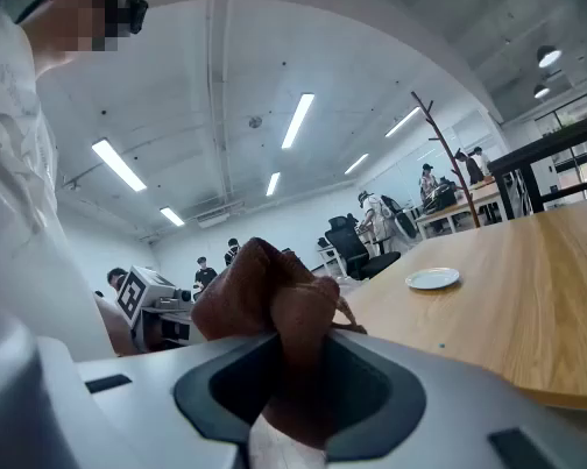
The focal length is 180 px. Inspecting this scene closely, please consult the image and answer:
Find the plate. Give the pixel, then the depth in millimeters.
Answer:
[433,278], 431 millimeters

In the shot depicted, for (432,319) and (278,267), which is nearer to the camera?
(278,267)

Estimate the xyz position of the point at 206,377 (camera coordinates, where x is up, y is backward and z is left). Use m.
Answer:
(-0.050, -0.048, 0.031)

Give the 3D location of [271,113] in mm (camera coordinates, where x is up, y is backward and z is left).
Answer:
(2320, -3021, 425)

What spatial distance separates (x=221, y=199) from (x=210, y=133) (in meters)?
2.599

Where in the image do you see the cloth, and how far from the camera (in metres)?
[269,296], 0.103 metres

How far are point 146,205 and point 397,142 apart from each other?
7579 mm

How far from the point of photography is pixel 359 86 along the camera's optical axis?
2981 mm

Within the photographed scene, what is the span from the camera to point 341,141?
16.471ft

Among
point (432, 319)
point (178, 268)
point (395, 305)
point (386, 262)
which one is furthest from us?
point (178, 268)

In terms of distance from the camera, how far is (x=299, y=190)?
588.6cm

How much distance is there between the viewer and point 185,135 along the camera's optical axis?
8.397ft

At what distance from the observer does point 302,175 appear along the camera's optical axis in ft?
19.642

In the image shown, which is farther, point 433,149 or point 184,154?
point 433,149

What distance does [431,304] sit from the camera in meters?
0.337

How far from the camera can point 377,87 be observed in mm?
3094

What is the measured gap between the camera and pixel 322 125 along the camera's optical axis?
396.3cm

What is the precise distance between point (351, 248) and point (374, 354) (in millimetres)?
2156

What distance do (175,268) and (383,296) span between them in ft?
19.385
